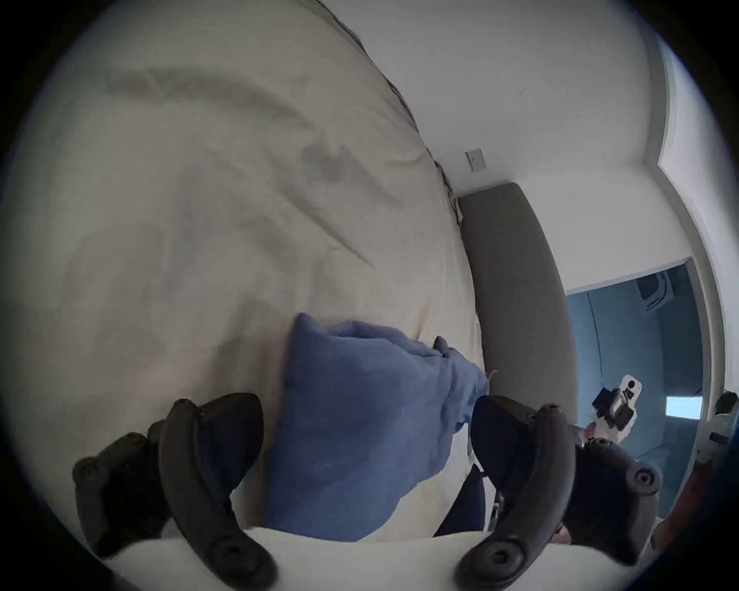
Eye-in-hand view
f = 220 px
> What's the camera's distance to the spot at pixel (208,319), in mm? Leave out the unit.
76
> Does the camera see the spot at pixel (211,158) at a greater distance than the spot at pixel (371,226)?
No
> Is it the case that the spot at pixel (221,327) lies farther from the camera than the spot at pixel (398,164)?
No
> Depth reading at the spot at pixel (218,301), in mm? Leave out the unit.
82
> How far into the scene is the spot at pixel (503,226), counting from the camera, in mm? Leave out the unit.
1113
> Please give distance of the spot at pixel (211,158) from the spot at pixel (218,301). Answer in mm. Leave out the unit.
76
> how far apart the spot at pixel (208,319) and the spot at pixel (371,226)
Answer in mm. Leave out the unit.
181
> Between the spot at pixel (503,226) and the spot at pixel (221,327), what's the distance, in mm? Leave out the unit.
1418
